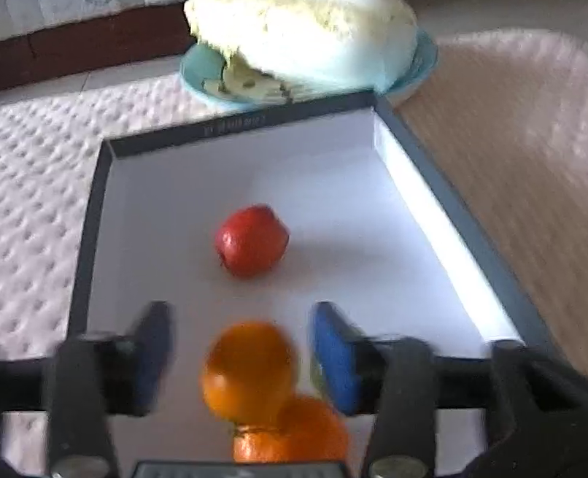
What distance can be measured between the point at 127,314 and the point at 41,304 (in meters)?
0.057

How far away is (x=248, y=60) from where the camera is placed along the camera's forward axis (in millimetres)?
424

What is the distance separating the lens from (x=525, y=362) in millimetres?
85

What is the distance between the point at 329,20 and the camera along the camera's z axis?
0.359 m

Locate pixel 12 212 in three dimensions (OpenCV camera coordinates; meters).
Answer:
(-0.196, -0.015, 0.341)

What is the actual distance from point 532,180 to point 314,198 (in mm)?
138

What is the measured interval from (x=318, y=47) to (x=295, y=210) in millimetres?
131

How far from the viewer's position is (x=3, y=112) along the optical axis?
467mm

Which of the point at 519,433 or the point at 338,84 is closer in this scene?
the point at 519,433

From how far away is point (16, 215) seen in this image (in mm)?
337

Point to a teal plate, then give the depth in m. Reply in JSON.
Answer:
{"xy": [422, 66], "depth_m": 0.384}

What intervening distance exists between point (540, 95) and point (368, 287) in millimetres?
248

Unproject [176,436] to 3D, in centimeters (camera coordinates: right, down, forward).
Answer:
(-4.7, 8.2, 20.9)

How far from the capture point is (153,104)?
431 mm

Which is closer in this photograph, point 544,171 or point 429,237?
point 429,237

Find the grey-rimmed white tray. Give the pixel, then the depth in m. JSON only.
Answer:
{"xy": [94, 200], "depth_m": 0.277}

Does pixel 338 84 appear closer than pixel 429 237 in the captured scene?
No

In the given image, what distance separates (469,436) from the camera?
18.0 centimetres

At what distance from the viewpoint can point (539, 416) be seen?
0.223 feet
